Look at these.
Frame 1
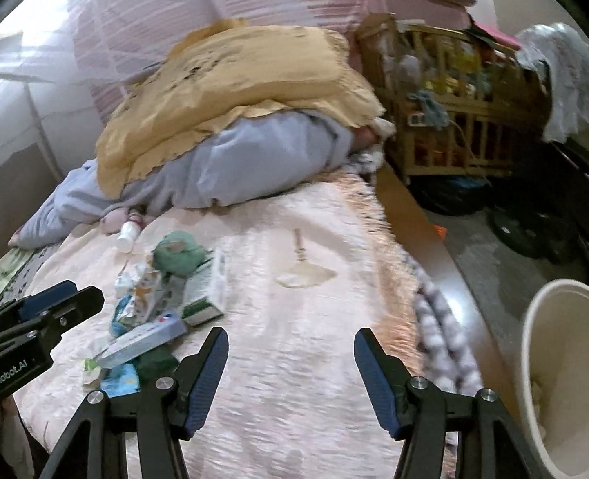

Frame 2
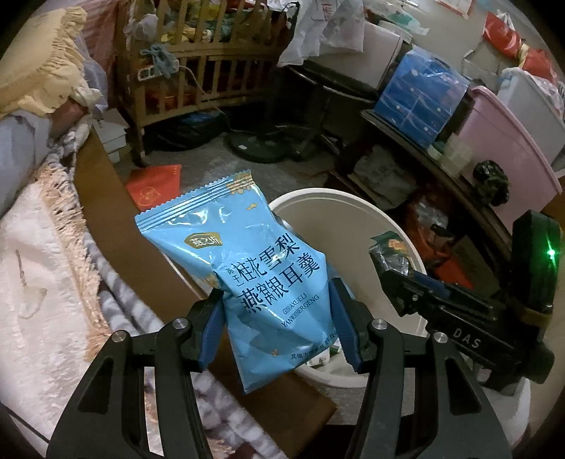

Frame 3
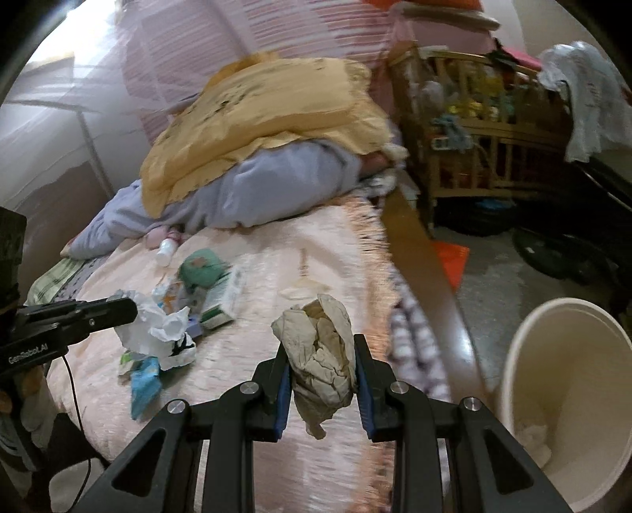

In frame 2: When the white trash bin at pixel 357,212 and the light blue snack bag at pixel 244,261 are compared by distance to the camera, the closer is the light blue snack bag.
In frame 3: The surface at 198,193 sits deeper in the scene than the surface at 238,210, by 70 millimeters.
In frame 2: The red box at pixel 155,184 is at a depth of 666 millimeters.
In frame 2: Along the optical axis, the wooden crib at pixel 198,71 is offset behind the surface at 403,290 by 547 millimeters.
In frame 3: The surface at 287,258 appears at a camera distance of 383 millimeters.
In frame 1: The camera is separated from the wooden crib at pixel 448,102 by 713 millimeters.
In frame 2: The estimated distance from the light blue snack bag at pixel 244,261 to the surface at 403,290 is 126 millimeters.
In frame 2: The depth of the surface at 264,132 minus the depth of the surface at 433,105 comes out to 589 millimeters.
